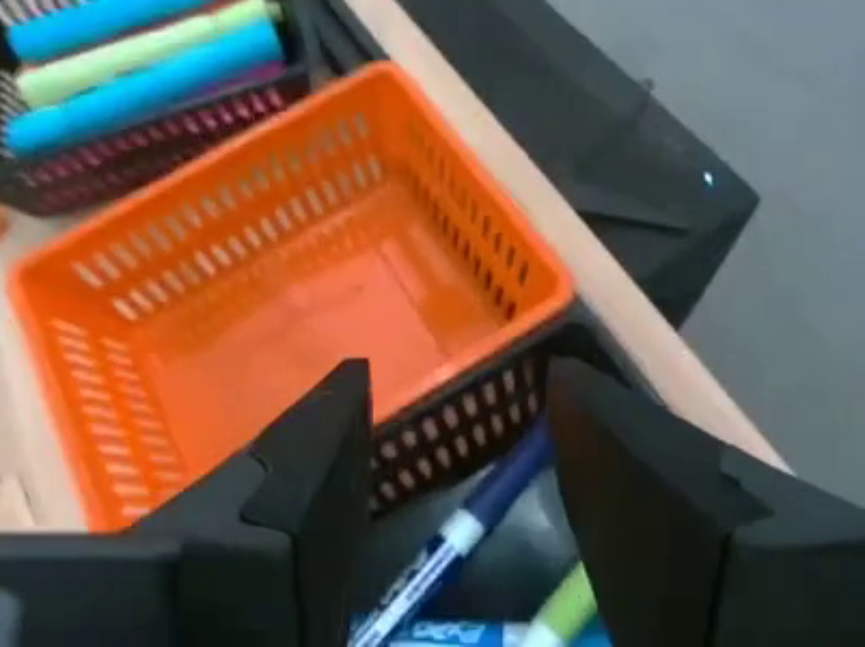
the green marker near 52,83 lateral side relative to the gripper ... left
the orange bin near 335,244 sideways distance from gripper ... 3cm left
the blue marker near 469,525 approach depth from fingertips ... 8cm
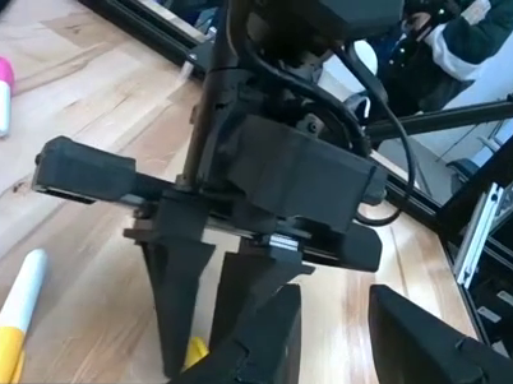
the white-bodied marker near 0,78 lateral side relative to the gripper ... left
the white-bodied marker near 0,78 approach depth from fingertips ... 20cm
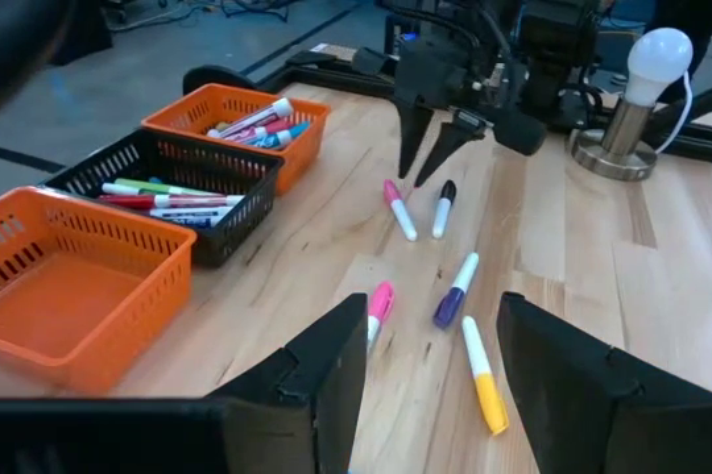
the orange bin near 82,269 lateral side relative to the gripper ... left
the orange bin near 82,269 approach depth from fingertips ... 20cm
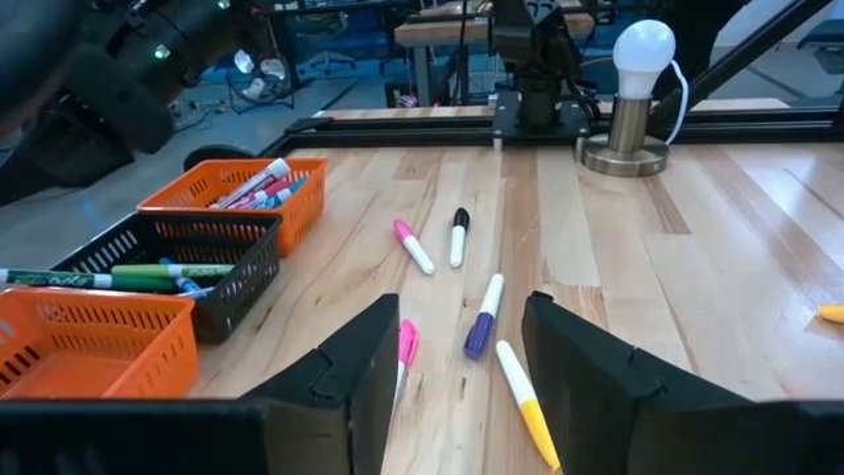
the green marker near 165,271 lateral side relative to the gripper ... left
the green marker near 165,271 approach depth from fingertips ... 22cm
